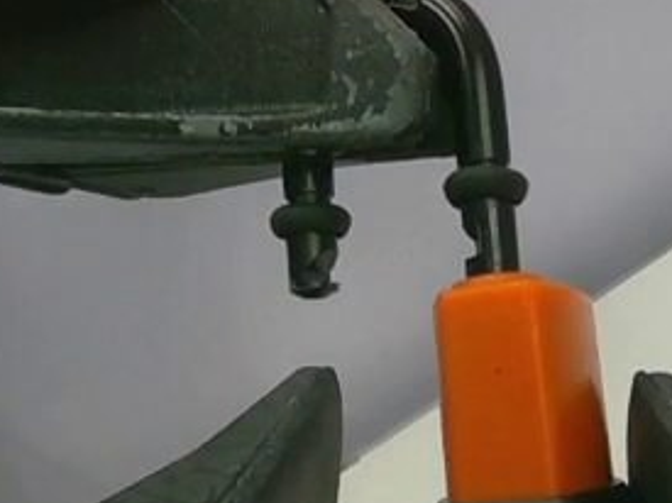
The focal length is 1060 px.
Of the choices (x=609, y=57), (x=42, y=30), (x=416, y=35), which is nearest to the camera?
(x=416, y=35)

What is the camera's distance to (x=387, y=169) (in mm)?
738

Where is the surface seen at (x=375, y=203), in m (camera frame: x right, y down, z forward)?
(0.030, -0.033, 0.746)

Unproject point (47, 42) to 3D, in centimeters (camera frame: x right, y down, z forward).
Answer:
(-4.0, -2.9, 15.7)

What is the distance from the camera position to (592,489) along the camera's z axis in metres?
0.119

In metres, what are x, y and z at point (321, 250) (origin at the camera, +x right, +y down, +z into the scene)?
(-0.001, 0.000, 0.142)

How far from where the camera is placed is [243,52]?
14.0 cm

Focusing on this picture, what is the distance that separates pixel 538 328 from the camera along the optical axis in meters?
0.120

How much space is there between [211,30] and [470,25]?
34 millimetres

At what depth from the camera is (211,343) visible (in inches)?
29.62

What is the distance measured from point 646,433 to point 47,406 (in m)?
0.656

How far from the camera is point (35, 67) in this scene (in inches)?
6.23

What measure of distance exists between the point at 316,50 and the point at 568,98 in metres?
0.654

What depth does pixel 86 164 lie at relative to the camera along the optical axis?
17.4 cm

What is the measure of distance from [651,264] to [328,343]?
0.815ft

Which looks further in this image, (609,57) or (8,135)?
(609,57)

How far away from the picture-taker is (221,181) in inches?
7.02

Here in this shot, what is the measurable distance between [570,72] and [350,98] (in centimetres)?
65.0

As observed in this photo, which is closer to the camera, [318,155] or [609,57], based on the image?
[318,155]

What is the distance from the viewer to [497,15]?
28.14 inches

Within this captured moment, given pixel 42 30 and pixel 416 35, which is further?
pixel 42 30

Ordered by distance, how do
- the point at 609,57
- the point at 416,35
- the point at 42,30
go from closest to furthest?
the point at 416,35 → the point at 42,30 → the point at 609,57

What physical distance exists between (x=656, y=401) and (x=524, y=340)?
0.020 m
